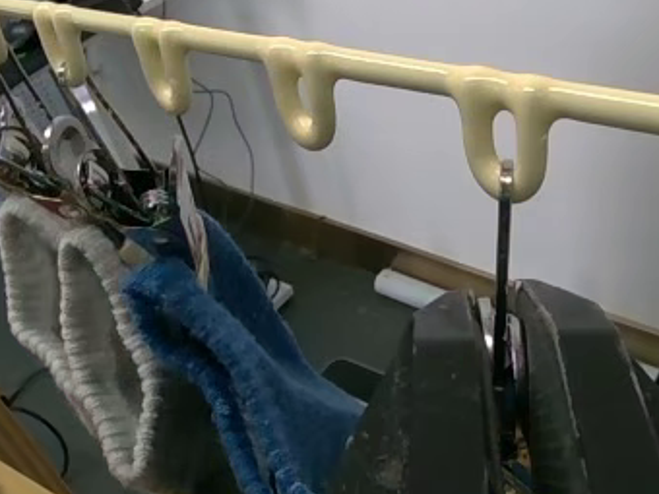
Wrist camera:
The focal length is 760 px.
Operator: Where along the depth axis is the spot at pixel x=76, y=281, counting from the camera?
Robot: ~20 cm
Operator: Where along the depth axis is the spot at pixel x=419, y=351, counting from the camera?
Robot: ~8 cm
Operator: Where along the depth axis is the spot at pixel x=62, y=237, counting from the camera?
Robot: ~20 cm
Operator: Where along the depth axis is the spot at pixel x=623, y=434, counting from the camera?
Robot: ~7 cm
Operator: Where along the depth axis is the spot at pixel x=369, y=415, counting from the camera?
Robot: ~8 cm
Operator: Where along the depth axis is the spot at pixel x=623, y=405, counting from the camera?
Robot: ~7 cm
